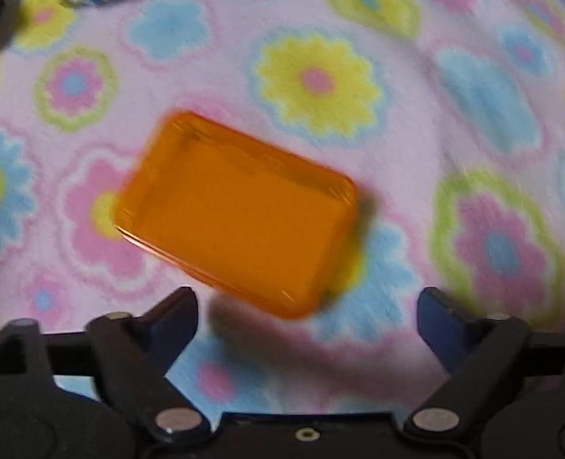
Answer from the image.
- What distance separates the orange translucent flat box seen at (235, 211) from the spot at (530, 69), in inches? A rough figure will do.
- 7 inches
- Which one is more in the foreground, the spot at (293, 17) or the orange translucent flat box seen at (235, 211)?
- The orange translucent flat box seen at (235, 211)
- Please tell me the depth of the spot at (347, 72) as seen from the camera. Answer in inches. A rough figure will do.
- 8 inches
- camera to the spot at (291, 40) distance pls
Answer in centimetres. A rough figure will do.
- 20 centimetres
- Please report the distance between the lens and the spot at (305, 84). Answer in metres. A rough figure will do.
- 0.19 metres
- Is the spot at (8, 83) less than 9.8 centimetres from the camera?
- No
